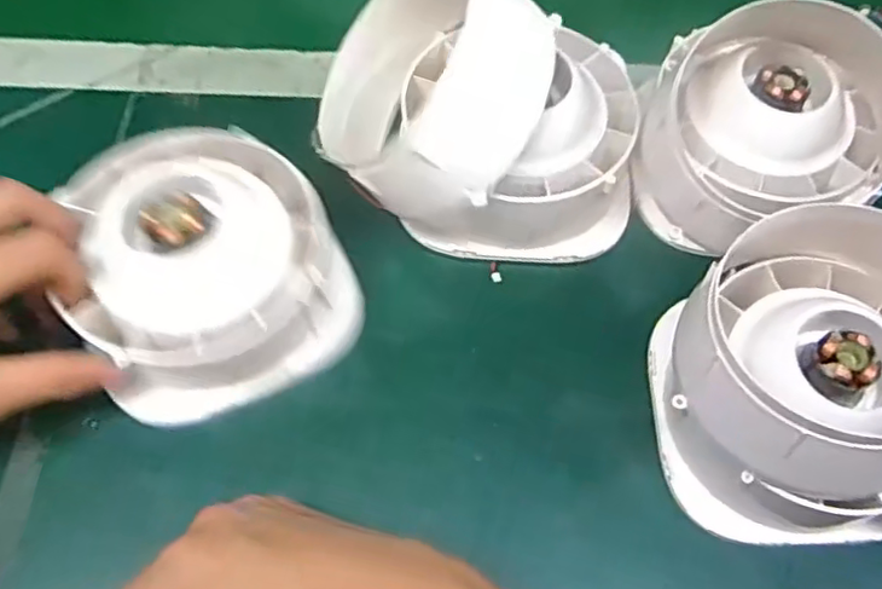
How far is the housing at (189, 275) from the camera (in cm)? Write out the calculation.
Edges: (132, 138), (257, 400)
Actual size ≈ 14.4 cm
Apparent size = sqrt((257 - 132)^2 + (400 - 138)^2) = 290 px
Focal length ≈ 710 px
Depth = focal length * actual size / apparent size = 710 * 14.4 / 290 = 35.3 cm
